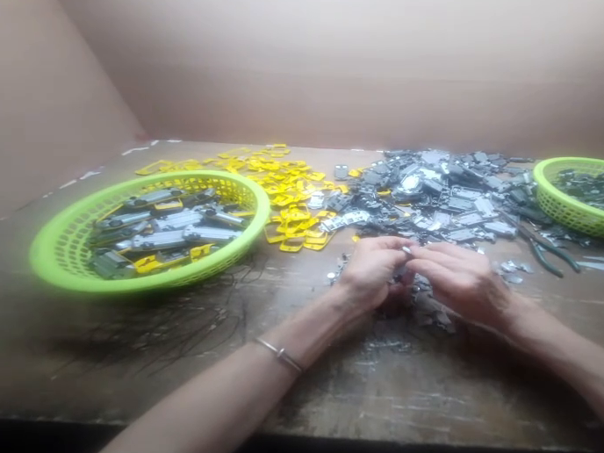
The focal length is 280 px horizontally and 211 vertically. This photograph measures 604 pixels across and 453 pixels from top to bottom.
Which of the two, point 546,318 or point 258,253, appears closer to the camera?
point 546,318

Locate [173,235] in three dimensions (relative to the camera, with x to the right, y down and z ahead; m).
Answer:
(-0.137, 0.011, 0.356)

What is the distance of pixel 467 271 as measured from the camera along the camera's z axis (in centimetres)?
21.2

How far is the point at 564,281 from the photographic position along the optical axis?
0.963 feet

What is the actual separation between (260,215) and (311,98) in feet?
1.418

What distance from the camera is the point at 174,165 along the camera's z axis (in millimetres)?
606

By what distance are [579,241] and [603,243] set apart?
3.6cm

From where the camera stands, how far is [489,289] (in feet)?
0.684

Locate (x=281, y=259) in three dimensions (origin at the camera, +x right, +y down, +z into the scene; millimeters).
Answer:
(-22, 57, 387)

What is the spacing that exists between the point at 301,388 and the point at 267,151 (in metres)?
0.551

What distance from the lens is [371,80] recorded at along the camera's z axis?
530 mm

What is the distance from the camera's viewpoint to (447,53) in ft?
1.514

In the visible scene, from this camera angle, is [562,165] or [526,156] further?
[526,156]

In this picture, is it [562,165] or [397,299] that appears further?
[562,165]

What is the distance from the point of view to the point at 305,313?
0.248 m

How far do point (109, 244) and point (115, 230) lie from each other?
0.021m

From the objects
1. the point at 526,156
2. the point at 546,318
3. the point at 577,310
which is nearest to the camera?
the point at 546,318

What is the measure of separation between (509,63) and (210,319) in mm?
767

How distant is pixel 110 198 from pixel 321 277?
0.299m

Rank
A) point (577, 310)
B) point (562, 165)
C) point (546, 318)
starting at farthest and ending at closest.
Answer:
point (562, 165) > point (577, 310) > point (546, 318)

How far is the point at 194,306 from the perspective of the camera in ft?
1.164

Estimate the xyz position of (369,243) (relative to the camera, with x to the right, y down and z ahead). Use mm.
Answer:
(70, 23, 280)

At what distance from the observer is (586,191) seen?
366 millimetres
